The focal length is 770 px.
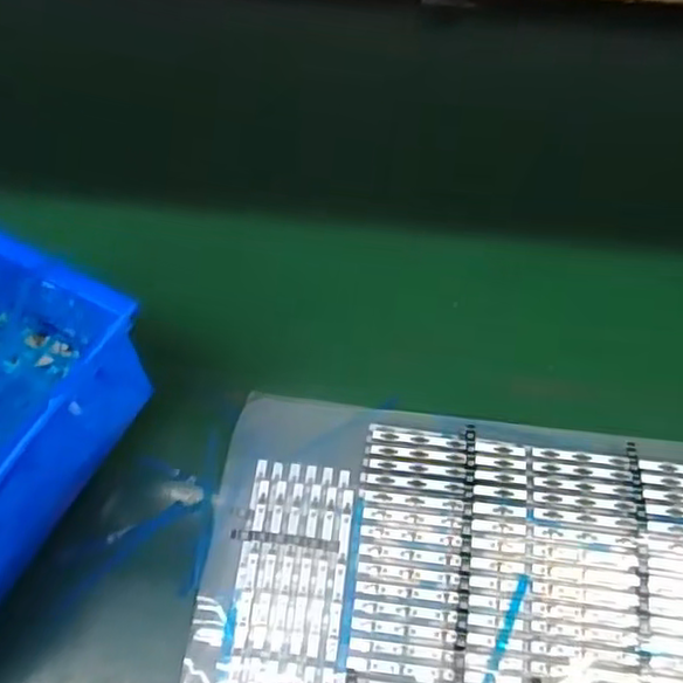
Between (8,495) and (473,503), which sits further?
(473,503)

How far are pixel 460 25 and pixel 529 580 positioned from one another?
0.322 m

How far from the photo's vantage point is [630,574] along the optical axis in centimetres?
28.0

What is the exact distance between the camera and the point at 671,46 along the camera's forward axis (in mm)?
439

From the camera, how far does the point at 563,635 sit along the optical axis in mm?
275

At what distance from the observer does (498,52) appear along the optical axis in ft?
1.503

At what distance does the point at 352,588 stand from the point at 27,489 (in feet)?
0.391

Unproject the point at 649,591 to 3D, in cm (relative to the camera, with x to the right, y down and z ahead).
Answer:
(11.0, 8.9, 27.8)

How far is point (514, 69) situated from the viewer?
462 mm

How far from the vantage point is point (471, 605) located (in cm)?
27.9

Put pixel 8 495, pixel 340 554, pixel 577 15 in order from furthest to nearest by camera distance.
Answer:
pixel 577 15, pixel 340 554, pixel 8 495

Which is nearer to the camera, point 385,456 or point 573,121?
point 385,456

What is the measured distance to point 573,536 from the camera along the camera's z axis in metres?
0.285

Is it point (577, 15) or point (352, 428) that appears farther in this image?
point (577, 15)

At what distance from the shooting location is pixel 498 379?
472 mm

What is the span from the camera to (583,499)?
0.291m

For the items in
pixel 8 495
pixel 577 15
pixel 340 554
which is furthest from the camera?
pixel 577 15

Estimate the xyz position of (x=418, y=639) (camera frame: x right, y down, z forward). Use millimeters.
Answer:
(27, 105, 275)

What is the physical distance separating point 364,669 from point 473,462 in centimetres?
8.5

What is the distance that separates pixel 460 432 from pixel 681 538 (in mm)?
89

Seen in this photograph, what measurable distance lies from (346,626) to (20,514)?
0.396 ft

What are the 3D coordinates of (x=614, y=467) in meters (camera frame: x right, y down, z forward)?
(0.106, 0.049, 0.301)

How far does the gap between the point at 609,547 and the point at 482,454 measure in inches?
2.22
